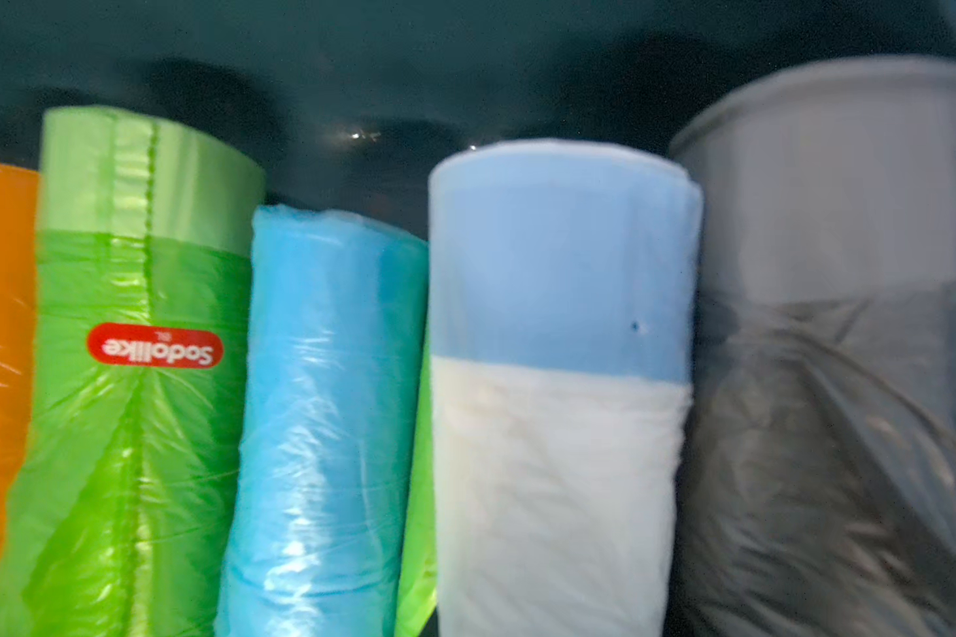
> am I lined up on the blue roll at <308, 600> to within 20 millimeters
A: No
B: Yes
A
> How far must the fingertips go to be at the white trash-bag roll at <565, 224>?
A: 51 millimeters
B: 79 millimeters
B
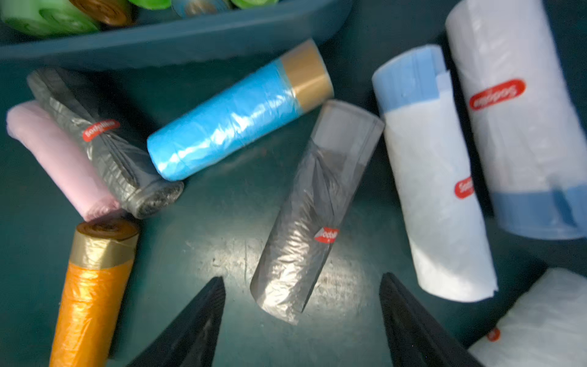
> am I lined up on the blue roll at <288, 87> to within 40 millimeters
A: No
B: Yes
A
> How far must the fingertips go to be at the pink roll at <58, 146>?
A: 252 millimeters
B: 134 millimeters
A
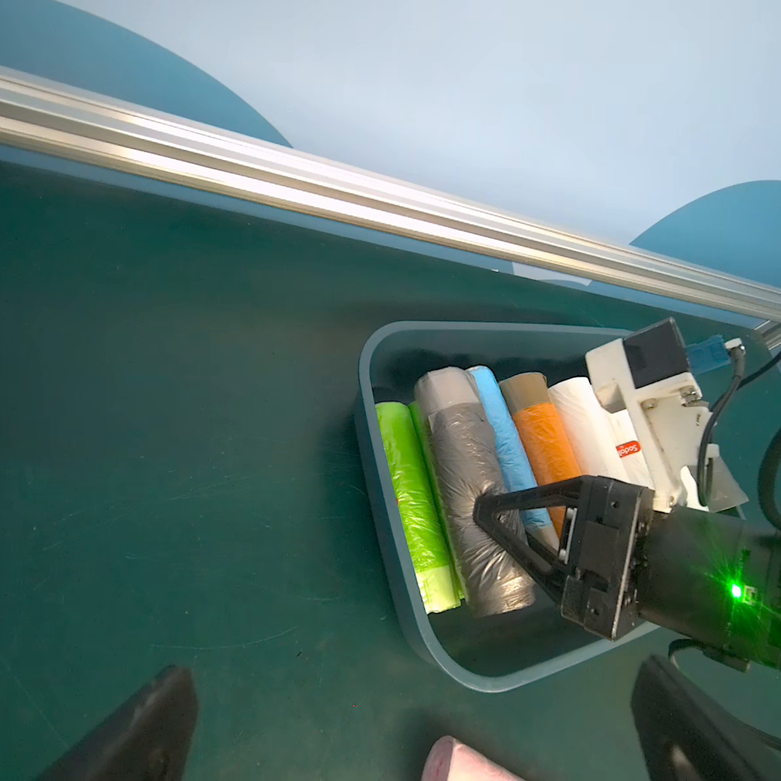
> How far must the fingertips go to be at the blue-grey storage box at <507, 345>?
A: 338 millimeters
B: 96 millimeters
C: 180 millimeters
A
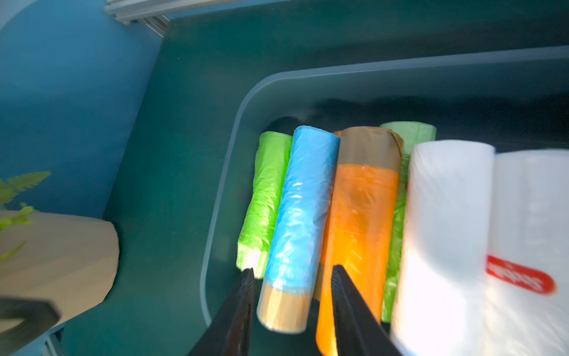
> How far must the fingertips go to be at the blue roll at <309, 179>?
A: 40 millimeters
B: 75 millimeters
B
